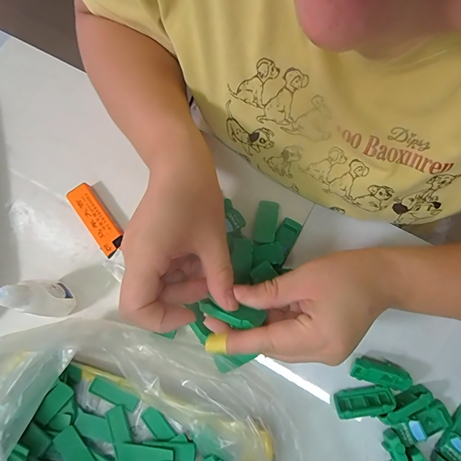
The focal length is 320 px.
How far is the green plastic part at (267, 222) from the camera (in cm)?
30.7
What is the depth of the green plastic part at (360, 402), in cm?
26.1
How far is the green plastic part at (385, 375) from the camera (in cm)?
26.4
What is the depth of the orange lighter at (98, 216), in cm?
30.5
